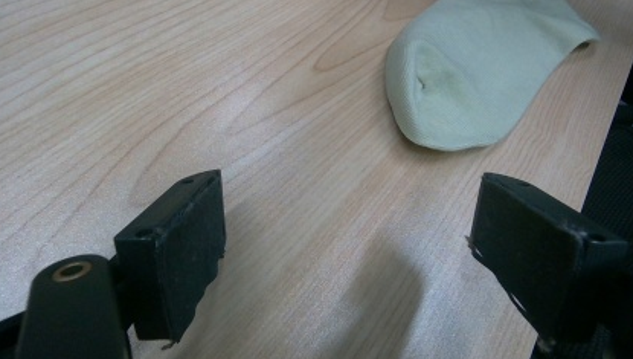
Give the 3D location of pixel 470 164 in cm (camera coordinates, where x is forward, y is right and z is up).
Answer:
(13.9, 6.5, 0.6)

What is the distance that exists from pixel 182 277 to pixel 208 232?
0.55 inches

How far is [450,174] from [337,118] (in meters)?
0.051

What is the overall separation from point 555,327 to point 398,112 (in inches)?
3.56

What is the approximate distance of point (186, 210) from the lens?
0.069 m

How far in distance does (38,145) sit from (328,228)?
94 millimetres

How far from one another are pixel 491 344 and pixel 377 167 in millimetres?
70

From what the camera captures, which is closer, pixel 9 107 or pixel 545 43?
pixel 9 107

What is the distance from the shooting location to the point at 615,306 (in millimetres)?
60

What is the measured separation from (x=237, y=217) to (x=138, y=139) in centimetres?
4.3

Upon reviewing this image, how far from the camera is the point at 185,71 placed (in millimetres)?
128

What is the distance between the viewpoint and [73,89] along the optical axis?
0.372 feet

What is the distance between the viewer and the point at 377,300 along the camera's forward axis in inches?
4.06

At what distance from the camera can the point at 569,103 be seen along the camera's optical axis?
6.93 inches

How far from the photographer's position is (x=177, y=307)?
0.212 ft

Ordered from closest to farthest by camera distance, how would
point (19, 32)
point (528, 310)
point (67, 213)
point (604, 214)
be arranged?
point (528, 310), point (67, 213), point (19, 32), point (604, 214)

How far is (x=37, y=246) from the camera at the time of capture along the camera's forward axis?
0.090 m

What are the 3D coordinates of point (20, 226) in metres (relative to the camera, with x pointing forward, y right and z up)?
(0.091, -0.081, -0.013)

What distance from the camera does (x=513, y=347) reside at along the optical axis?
0.106m

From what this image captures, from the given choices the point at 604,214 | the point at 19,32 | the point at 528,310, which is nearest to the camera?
the point at 528,310

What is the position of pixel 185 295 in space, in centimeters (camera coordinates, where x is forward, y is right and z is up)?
(6.8, -2.7, -2.4)

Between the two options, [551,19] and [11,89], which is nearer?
[11,89]
